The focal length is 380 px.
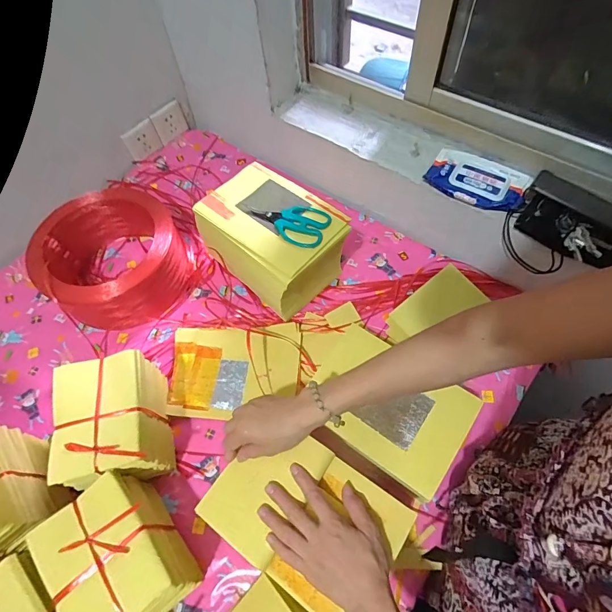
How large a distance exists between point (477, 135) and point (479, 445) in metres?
0.528

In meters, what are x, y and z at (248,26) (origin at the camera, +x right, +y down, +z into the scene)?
(-0.112, -0.542, 0.739)

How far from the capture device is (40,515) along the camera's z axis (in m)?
0.502

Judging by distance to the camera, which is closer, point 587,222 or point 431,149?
point 587,222

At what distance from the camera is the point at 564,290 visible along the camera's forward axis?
291mm

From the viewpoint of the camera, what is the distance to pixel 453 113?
685mm

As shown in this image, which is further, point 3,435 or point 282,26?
point 282,26

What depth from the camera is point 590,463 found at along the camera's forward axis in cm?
25.6

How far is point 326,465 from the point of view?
19.72 inches

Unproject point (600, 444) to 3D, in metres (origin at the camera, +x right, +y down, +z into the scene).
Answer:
(0.196, 0.092, 0.254)

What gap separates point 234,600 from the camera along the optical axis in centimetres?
52.7

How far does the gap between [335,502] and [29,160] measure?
1142 mm

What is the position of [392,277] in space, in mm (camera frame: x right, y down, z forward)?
(172, -57, 759)

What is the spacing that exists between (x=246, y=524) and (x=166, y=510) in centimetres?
18.4

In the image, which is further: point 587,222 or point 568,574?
point 587,222

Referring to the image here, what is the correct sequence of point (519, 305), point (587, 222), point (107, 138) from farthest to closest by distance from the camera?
point (107, 138) > point (587, 222) > point (519, 305)

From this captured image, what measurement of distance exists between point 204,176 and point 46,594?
2.693 ft

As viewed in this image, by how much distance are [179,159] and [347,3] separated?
1.746 feet

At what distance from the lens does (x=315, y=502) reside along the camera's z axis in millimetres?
452

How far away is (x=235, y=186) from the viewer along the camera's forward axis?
684 mm

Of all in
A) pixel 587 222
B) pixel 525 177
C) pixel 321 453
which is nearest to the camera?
pixel 321 453

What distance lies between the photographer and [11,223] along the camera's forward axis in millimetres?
1087

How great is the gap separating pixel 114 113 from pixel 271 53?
45.2cm
